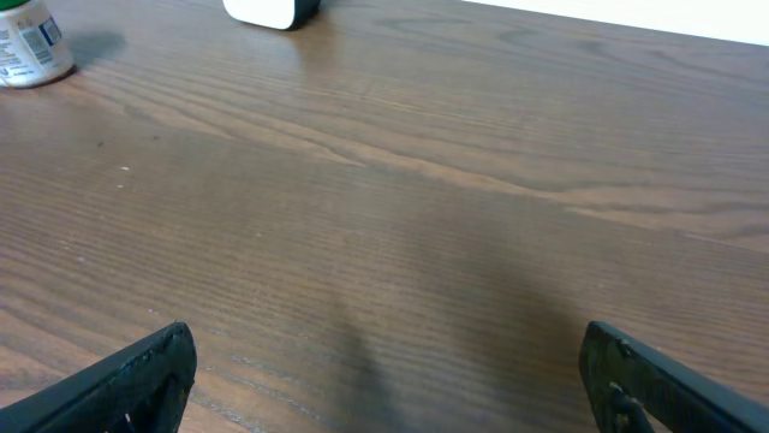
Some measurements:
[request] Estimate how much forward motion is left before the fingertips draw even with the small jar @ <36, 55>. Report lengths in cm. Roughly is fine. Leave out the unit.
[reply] 28
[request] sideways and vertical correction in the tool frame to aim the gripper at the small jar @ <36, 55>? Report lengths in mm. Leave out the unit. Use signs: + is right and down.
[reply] [-294, -58]
